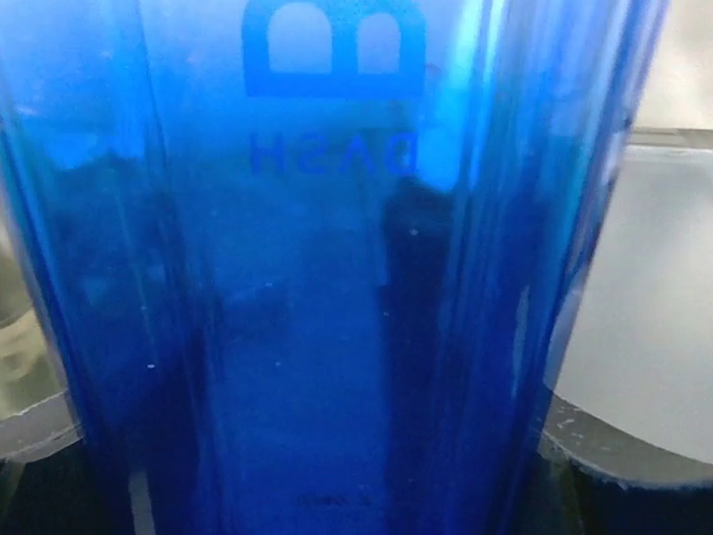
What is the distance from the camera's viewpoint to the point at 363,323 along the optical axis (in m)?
0.07

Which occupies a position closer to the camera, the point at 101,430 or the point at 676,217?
the point at 101,430

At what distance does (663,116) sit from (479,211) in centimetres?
95.6

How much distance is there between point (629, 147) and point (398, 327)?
853mm

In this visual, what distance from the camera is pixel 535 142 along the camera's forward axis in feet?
0.20

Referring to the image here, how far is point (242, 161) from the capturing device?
0.194 ft

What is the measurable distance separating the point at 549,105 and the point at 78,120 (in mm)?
47

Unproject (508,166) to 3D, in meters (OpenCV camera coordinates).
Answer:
(0.016, -0.011, 0.062)

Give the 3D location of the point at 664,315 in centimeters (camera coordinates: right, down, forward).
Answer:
(31.7, 4.9, 60.0)

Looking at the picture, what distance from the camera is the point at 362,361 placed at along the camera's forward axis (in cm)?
7.0

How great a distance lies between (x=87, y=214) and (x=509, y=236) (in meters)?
0.04

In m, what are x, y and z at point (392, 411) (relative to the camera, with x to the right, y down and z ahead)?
(0.005, 0.018, 0.073)

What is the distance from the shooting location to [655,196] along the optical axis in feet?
2.43

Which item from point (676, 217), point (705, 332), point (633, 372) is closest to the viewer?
point (633, 372)

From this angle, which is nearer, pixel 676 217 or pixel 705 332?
pixel 705 332

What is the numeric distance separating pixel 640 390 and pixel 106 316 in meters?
0.56

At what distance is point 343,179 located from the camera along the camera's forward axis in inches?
2.39

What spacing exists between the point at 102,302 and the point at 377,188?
3.3 centimetres

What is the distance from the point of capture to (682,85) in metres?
0.85

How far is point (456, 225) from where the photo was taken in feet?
0.21

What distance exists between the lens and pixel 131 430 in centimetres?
7.4

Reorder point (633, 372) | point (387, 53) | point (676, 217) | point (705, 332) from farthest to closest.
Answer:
point (676, 217), point (705, 332), point (633, 372), point (387, 53)

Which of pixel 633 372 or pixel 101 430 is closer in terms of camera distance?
pixel 101 430
